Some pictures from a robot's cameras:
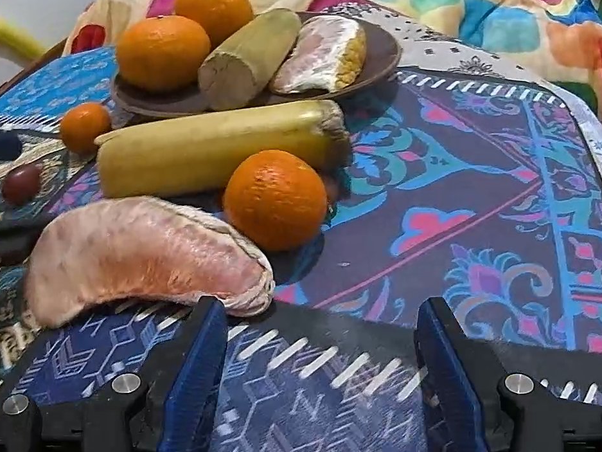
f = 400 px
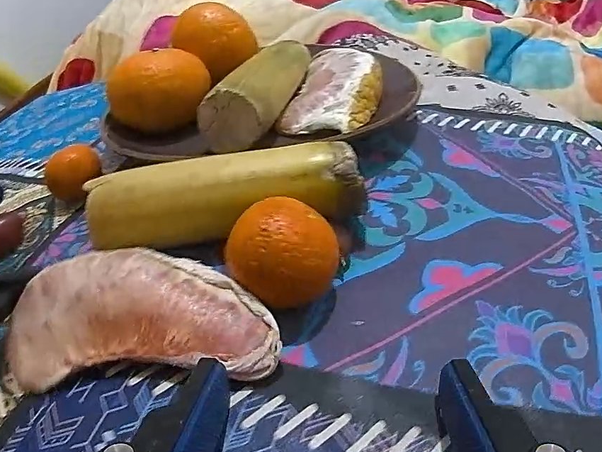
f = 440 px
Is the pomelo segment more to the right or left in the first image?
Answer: Left.
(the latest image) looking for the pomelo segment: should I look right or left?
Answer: Left.
